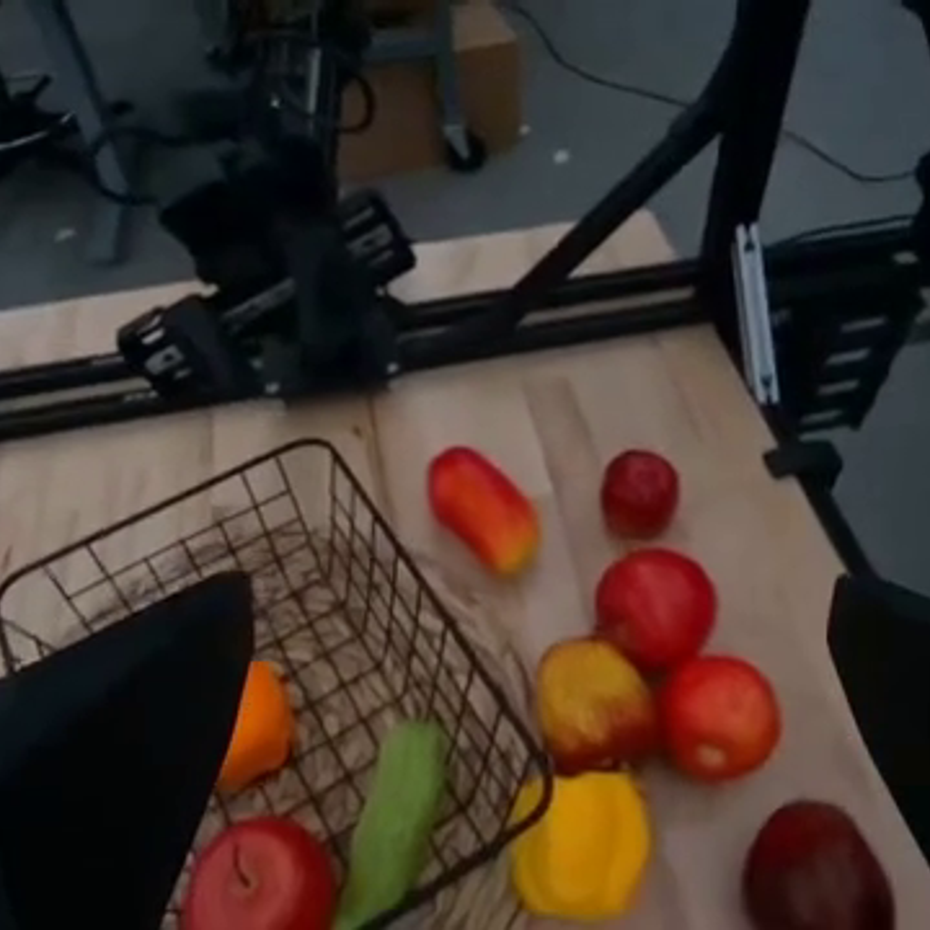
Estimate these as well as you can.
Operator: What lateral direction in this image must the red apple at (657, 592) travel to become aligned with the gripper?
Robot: left
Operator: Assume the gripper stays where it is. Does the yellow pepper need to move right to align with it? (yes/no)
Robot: no
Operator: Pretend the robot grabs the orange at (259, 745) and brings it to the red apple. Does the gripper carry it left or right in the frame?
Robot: right
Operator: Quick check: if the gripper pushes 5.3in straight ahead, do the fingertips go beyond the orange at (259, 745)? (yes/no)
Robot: no
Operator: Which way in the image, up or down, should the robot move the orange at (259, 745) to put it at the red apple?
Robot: up
